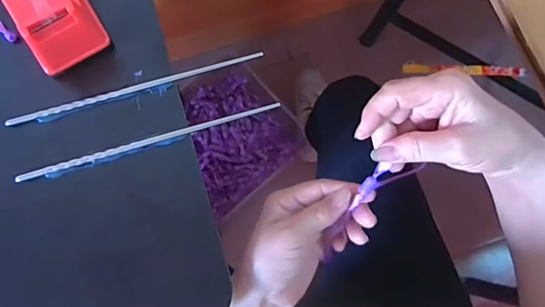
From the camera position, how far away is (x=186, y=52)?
3.284ft

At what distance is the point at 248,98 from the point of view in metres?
1.07

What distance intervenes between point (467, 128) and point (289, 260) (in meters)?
0.16

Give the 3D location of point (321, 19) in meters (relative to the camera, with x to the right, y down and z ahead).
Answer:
(0.126, -0.367, 1.166)

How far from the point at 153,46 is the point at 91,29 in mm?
56

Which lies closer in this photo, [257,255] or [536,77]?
[257,255]

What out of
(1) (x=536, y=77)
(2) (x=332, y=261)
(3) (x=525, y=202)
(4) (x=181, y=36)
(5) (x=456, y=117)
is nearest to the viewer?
(5) (x=456, y=117)

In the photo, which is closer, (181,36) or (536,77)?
(536,77)

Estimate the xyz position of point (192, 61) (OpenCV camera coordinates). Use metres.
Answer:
(-0.200, -0.229, 1.027)

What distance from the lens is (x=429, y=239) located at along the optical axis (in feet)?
2.00

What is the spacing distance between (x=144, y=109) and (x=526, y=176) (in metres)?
0.30

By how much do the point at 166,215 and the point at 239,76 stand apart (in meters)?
0.78

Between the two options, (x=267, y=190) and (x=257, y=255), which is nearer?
(x=257, y=255)

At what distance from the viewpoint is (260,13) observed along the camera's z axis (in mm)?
1040

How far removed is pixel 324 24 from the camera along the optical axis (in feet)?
3.84

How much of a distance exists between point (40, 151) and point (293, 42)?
0.93 meters

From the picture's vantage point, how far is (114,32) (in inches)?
14.66

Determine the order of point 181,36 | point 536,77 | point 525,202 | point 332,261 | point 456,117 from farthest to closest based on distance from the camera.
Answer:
point 181,36 > point 332,261 > point 536,77 > point 525,202 > point 456,117

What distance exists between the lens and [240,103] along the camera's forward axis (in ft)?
3.41

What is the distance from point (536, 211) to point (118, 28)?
378 mm

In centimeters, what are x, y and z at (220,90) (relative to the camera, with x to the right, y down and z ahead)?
(-13.5, -16.1, 106.6)

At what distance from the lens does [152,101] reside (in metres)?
0.36

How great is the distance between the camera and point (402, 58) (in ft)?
3.72
